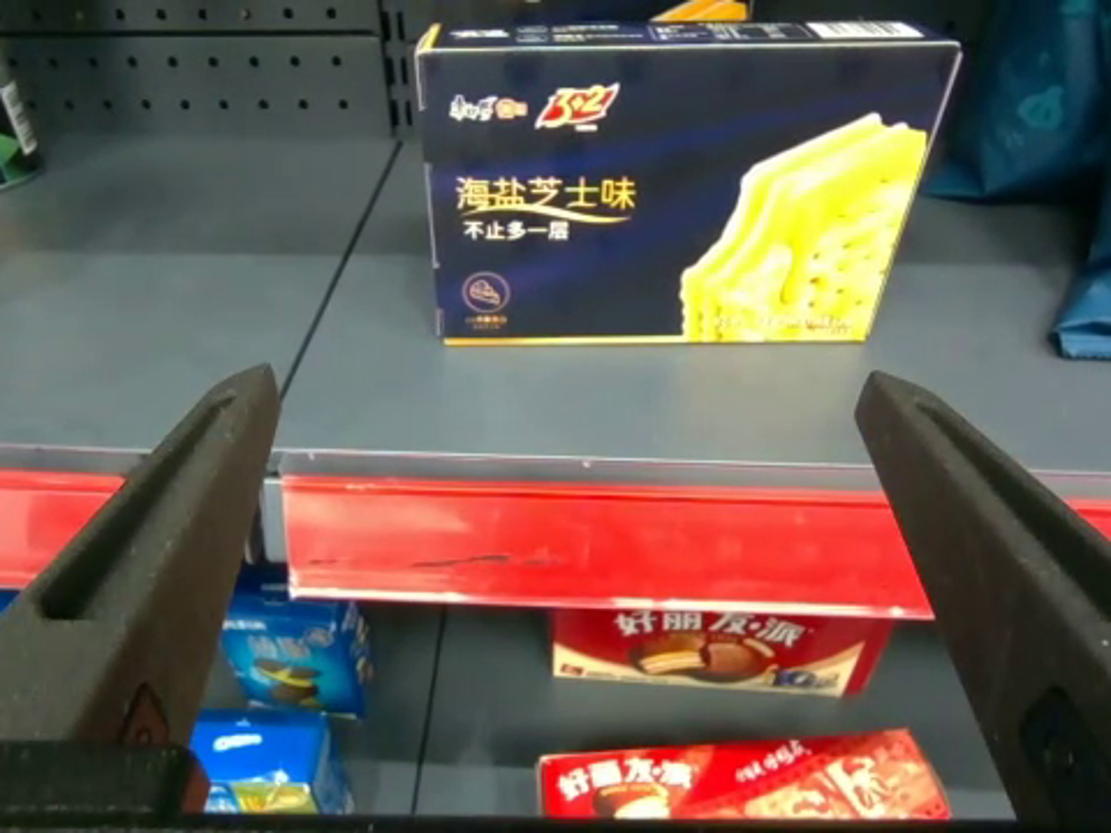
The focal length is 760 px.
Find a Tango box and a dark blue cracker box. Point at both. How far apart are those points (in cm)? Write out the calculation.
Tango box: at (797, 655), depth ≈ 60.2 cm
Dark blue cracker box: at (674, 163), depth ≈ 26.1 cm
Gap across the image ≈ 32.6 cm
Depth gap = 60.2 − 26.1 = 34.1 cm
Straight-line distance = √(gap across the image² + depth gap²) = √(32.6² + 34.1²) = 47.2 cm
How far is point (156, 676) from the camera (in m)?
0.078
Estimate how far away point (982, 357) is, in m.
0.286
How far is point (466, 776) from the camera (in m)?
0.571
